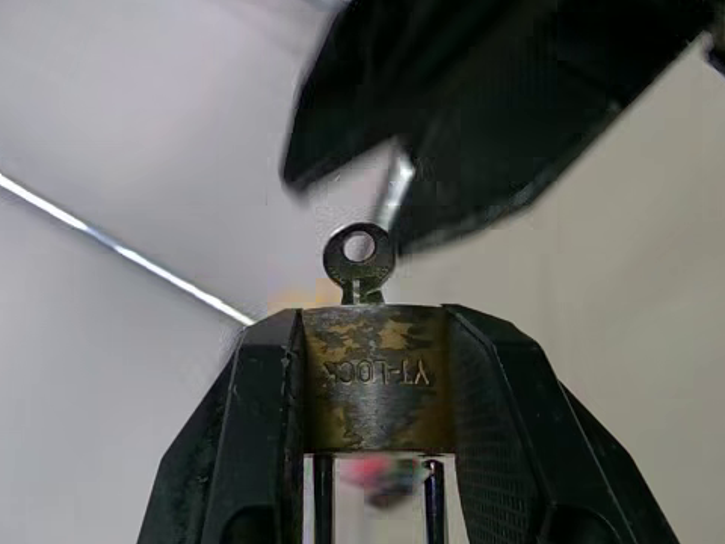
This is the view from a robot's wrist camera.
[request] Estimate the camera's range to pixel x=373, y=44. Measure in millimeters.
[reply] Approximately 88 millimeters
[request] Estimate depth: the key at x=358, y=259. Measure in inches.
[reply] Approximately 4 inches
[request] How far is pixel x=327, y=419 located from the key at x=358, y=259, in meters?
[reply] Approximately 0.03 meters
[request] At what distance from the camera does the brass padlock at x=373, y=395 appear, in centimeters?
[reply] Approximately 9 centimeters
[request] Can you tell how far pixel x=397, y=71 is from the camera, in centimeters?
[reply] Approximately 9 centimeters
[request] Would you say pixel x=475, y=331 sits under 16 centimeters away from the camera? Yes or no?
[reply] Yes
